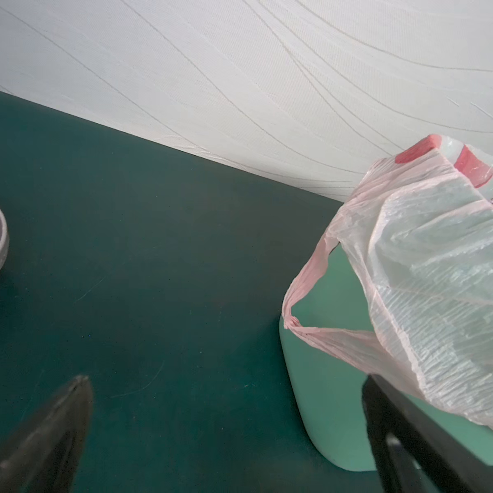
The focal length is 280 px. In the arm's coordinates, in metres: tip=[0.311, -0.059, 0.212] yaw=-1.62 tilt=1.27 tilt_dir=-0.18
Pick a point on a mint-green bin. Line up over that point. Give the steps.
Mint-green bin: at (327, 382)
Going straight down, the gripper lands at: (136, 471)
Error right in the picture ≈ 0.155 m
Error up in the picture ≈ 0.062 m
Picture right, in the arm's axes = (cos(yaw), sin(yaw)) = (cos(-1.62), sin(-1.62)) = (-0.049, -0.999)
Picture up, in the arm's axes = (-sin(yaw), cos(yaw)) = (0.999, -0.049)
Move = error right × picture right + error up × picture up = 0.155 × (-0.049, -0.999) + 0.062 × (0.999, -0.049) = (0.054, -0.158) m
New position = tip + move = (0.311, -0.059) + (0.054, -0.158) = (0.365, -0.217) m
Distance to move = √(0.054² + (-0.158)²) = 0.167 m
Lined up before the move (within 0.02 m)? 0.167 ≥ 0.02, so no
